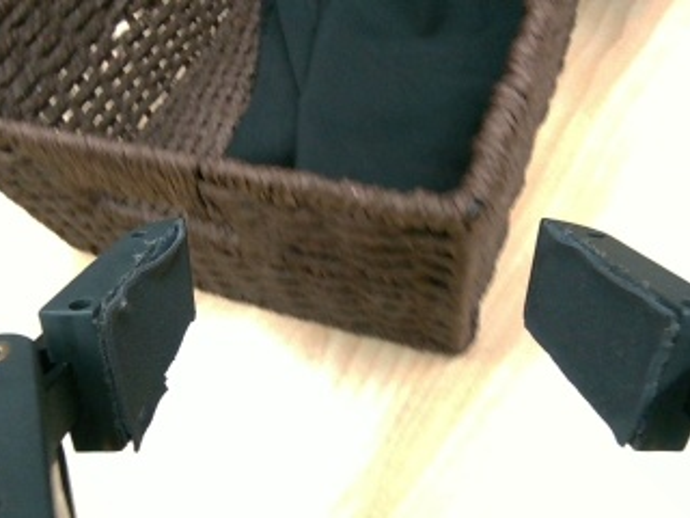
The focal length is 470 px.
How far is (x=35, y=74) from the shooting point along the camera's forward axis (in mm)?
254

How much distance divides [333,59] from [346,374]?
6.46 inches

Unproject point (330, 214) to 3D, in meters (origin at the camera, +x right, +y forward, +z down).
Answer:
(-0.005, 0.150, -0.014)

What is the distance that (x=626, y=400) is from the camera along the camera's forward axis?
0.079 m

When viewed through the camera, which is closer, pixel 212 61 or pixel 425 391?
pixel 425 391

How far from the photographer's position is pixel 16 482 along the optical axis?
0.046 m

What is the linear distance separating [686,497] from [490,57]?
217 millimetres

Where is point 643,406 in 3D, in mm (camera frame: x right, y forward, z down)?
(47, 76, 24)

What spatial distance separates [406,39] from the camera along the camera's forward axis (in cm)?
25.5

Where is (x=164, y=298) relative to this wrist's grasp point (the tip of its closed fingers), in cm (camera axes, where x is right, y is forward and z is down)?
(-4.0, -2.4, 0.6)

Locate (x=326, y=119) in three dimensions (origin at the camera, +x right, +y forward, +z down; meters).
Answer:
(-0.009, 0.235, -0.070)

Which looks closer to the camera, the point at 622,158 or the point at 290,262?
the point at 290,262

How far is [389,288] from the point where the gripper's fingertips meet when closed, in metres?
0.071

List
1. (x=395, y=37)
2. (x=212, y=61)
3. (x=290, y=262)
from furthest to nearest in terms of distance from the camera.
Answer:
(x=212, y=61) → (x=395, y=37) → (x=290, y=262)

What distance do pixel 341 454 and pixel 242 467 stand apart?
4.7cm

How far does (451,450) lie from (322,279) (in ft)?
0.309

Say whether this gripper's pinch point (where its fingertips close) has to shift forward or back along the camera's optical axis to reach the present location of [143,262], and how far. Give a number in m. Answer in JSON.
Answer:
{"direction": "back", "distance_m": 0.030}

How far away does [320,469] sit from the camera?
0.210m

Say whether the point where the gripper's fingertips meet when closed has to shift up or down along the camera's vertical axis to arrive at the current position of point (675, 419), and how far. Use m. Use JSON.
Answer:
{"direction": "down", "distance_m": 0.024}

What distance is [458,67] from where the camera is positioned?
0.801 ft

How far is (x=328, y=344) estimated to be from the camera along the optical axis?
0.237m

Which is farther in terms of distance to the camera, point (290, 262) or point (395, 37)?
point (395, 37)

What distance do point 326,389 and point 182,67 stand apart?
0.269m

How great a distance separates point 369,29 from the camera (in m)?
0.256

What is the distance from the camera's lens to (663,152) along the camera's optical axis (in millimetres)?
258

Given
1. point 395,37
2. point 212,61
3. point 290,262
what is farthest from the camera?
point 212,61

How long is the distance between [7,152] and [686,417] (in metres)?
0.248
